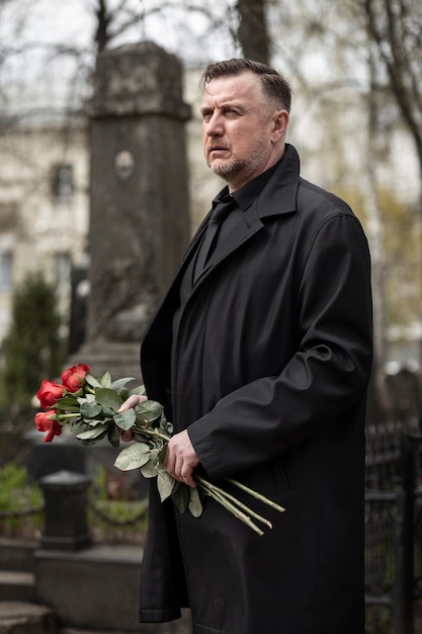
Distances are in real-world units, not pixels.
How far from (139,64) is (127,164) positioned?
31.8 inches

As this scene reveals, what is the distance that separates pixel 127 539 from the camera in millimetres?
6305

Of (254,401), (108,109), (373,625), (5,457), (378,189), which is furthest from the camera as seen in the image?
(378,189)

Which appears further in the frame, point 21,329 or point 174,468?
point 21,329

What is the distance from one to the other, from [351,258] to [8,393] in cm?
1433

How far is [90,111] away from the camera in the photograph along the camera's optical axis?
862 cm

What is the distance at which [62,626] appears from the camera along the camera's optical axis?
5961 millimetres

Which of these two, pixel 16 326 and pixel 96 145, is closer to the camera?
pixel 96 145

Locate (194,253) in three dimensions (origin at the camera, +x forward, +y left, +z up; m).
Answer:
(3.19, 0.05, 0.19)

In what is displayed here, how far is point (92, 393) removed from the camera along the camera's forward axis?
123 inches

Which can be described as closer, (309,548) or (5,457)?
(309,548)

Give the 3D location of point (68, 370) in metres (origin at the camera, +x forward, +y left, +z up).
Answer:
(3.13, 0.43, -0.16)

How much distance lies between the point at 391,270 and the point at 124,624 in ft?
86.1

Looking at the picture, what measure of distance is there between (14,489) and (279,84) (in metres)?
5.11

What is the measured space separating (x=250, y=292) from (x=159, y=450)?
1.69 ft

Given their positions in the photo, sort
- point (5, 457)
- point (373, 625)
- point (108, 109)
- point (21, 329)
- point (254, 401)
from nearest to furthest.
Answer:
1. point (254, 401)
2. point (373, 625)
3. point (108, 109)
4. point (5, 457)
5. point (21, 329)

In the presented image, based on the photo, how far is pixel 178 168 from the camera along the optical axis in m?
8.72

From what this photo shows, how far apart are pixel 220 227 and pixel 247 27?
6.70 m

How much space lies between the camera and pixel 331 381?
8.89 ft

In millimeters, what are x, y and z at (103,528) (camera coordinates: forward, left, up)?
(6402, 656, -1291)

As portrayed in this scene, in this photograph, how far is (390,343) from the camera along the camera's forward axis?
1510 inches

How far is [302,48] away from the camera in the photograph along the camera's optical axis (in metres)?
15.7

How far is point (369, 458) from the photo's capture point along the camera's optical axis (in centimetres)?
633
